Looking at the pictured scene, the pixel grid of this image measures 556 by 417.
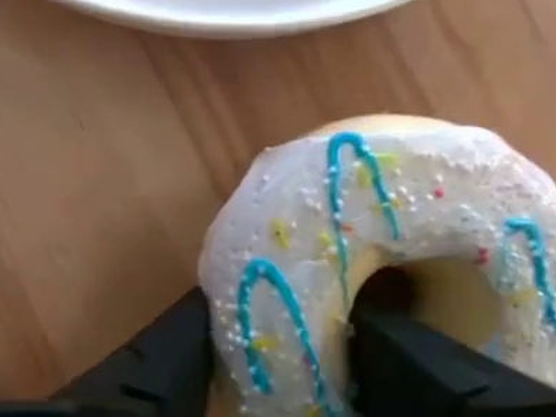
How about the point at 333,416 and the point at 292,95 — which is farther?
the point at 292,95

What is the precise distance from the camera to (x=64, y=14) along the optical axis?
101 millimetres

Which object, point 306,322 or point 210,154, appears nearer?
point 306,322

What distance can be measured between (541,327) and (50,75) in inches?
4.35

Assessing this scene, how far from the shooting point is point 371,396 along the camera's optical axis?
0.084m

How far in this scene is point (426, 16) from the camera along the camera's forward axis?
118 mm

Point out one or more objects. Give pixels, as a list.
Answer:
- ring [287,301]

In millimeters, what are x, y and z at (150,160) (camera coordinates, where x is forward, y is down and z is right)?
(102, -11, -29)

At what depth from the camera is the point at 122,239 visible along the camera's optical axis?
100 mm

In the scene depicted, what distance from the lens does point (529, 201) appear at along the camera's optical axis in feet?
0.275

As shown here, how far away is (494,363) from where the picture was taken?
0.227 feet

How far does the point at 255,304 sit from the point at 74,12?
0.078 m

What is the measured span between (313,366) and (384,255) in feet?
0.074

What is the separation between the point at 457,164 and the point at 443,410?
1.58 inches

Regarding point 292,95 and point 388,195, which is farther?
point 292,95

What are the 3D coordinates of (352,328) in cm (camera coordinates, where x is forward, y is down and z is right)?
(8.8, 2.3, 1.4)

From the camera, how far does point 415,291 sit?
97 mm

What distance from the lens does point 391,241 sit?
0.080 metres
